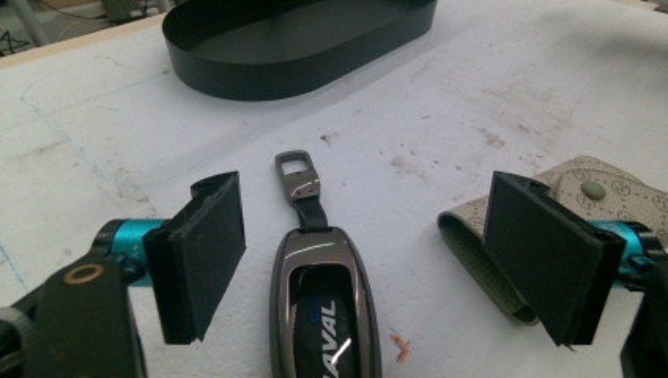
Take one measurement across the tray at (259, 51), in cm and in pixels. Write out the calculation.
Actual size ≈ 18.9 cm
Edges: (169, 50), (389, 50)
Size in the image = 389 - 169 = 220 px
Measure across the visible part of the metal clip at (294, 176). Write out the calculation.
Actual size ≈ 1.9 cm
Edges: (283, 181), (314, 170)
Size in the image = sqrt((314 - 283)^2 + (181 - 170)^2) = 33 px
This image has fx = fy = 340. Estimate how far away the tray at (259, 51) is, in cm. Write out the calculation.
Depth = focal length * actual size / size in the image = 340 * 18.9 / 220 = 29.2 cm
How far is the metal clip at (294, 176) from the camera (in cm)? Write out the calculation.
Depth = focal length * actual size / size in the image = 340 * 1.9 / 33 = 19.6 cm
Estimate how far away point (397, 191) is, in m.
0.20
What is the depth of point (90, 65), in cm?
28.6
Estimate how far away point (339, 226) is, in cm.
18.2
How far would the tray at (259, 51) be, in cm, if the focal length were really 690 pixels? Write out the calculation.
Depth = focal length * actual size / size in the image = 690 * 18.9 / 220 = 59.3 cm
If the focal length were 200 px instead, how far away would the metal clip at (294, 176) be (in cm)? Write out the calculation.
Depth = focal length * actual size / size in the image = 200 * 1.9 / 33 = 11.5 cm
